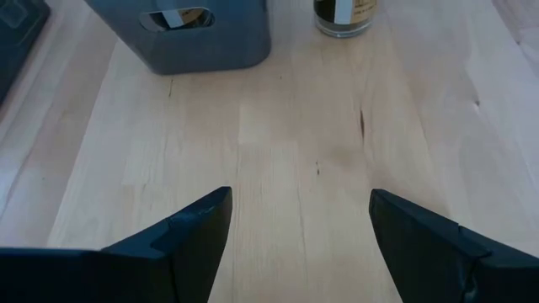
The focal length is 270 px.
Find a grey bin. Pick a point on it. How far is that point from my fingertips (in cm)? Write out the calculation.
Where the fingertips would meet: pixel (297, 202), depth ≈ 11.0 cm
Grey bin: pixel (229, 45), depth ≈ 21.9 cm
Forward = object depth - fingertip depth = 21.9 - 11.0 = 10.9 cm
Right of the fingertips ≈ -4.4 cm
Down from the fingertips ≈ -10.8 cm
Total distance = √(forward² + right² + down²) = √(10.9² + (-4.4)² + (-10.8)²) = 16.0 cm
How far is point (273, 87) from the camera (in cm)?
23.4
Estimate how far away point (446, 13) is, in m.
0.249
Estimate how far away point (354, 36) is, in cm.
24.9
